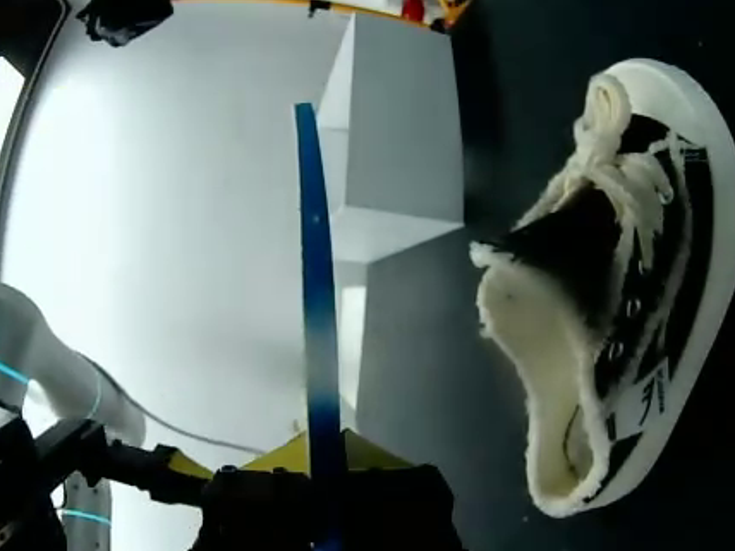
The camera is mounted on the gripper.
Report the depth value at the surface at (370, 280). 75.3 cm
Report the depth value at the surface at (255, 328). 151.6 cm
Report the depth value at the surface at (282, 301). 155.3 cm
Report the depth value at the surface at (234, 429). 144.9 cm
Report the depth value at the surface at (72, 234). 133.2 cm
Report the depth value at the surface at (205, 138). 152.4 cm
